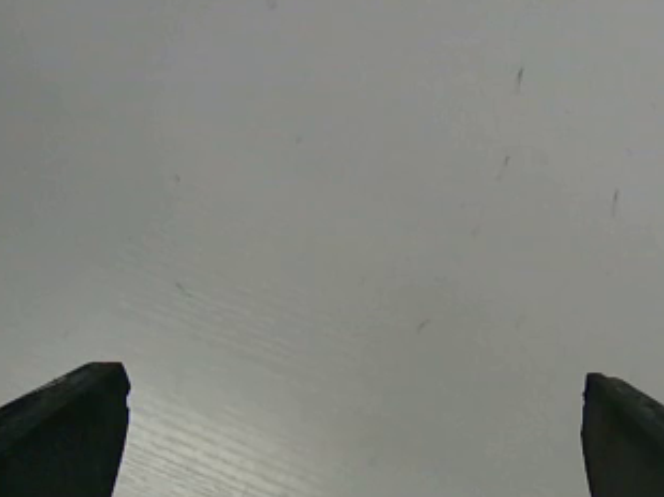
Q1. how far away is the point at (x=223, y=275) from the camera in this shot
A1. 40.6 centimeters

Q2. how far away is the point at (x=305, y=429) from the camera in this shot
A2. 38.6 centimeters

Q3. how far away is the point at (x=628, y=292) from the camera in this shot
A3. 43.2 centimeters

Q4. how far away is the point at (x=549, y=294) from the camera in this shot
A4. 42.6 centimeters

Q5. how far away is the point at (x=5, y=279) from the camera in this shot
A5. 39.2 centimeters

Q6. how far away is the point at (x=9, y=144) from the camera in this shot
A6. 41.6 centimeters

